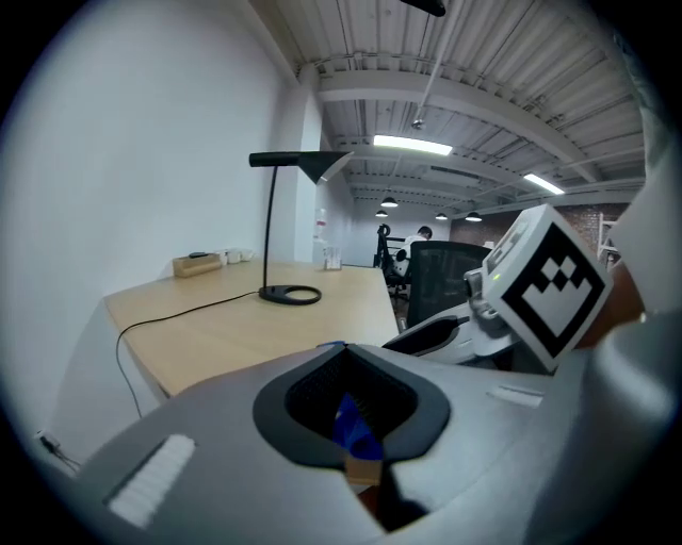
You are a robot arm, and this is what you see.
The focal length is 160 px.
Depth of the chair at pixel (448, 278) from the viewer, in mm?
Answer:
639 mm
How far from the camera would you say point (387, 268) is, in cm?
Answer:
217.3 cm
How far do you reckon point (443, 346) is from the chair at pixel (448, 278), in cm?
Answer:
66.7 cm
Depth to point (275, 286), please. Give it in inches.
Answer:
21.4 in
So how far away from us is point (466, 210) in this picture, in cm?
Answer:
418.9 cm
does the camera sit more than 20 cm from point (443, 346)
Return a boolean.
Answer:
false
